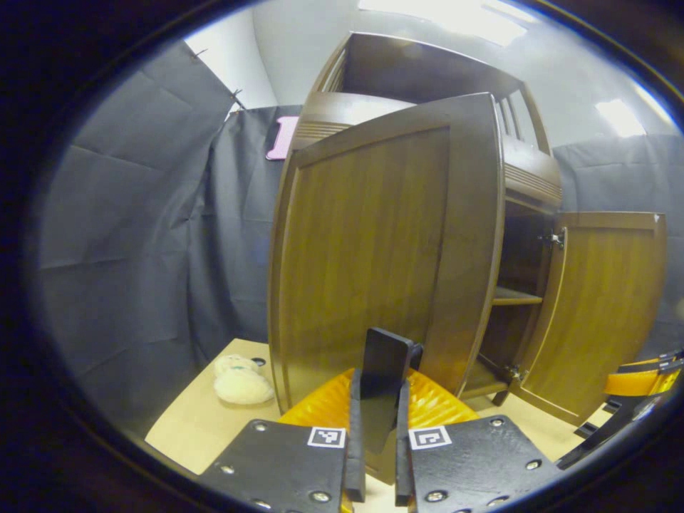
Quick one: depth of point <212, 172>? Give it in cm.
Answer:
90.7 cm
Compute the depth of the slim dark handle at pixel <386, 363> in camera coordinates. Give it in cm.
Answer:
10.7 cm
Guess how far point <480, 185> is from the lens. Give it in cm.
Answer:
9.5 cm
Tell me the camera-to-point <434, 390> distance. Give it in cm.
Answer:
9.1 cm
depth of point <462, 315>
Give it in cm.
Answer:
10.1 cm
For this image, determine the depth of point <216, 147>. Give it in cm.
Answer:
90.4 cm
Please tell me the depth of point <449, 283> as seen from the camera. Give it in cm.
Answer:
10.8 cm
